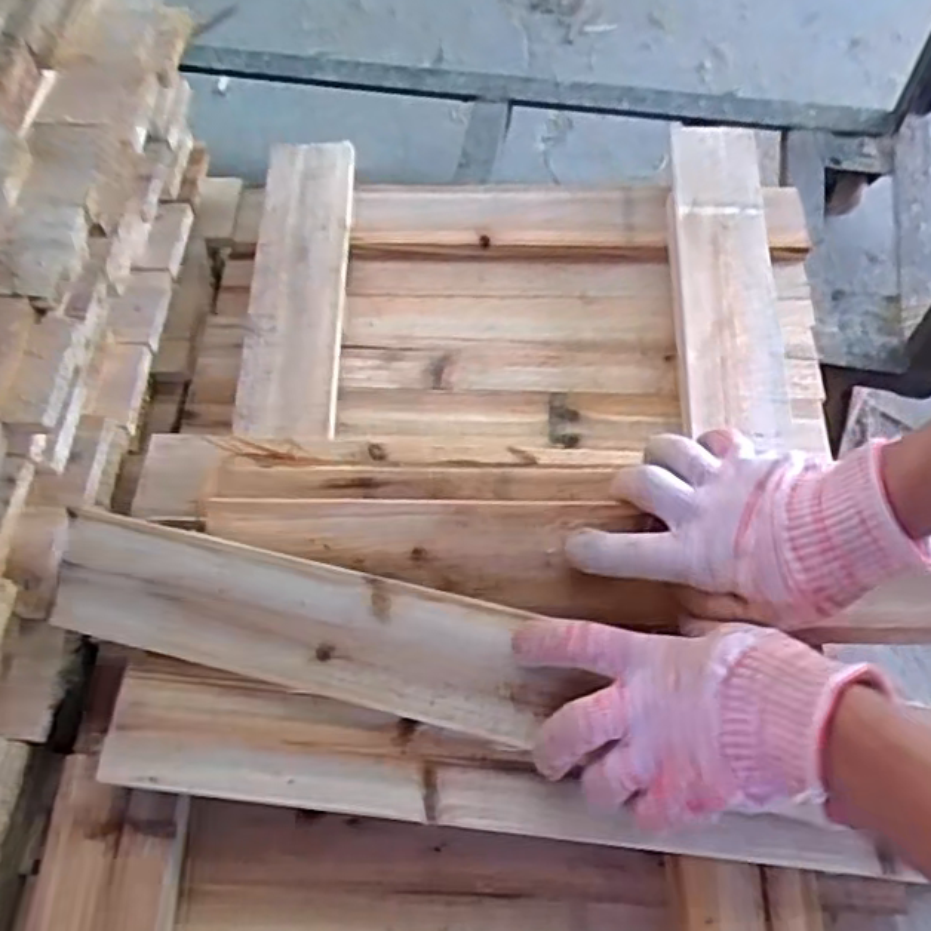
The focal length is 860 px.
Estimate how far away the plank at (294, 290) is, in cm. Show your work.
Endpoints: (307, 144), (283, 440)
Actual span ~ 24.2 cm
Span in the image = sqrt((307 - 283)**2 + (440 - 144)**2) = 297 px
Depth = focal length * actual span / span in the image = 860 * 24.2 / 297 = 70.1 cm
